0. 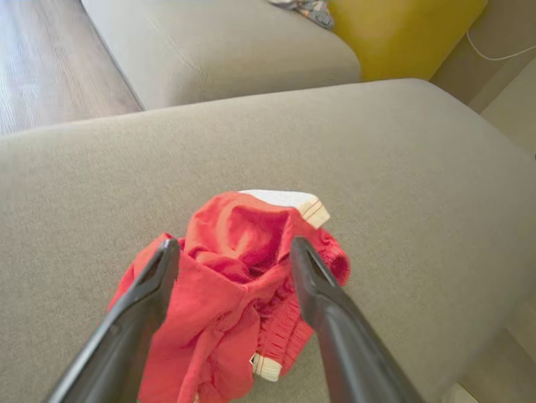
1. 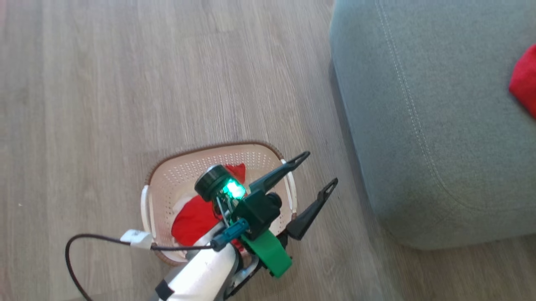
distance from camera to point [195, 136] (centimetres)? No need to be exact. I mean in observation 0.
The depth is 40 centimeters.
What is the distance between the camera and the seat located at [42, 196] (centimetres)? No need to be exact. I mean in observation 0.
The camera is 28 centimeters from the seat located at [42, 196].
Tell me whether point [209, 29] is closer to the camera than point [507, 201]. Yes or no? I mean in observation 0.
No
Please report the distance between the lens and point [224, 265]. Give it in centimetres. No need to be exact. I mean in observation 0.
22 centimeters.
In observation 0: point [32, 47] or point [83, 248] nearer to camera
point [83, 248]
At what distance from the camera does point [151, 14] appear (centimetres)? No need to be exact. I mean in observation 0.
Roughly 66 centimeters.
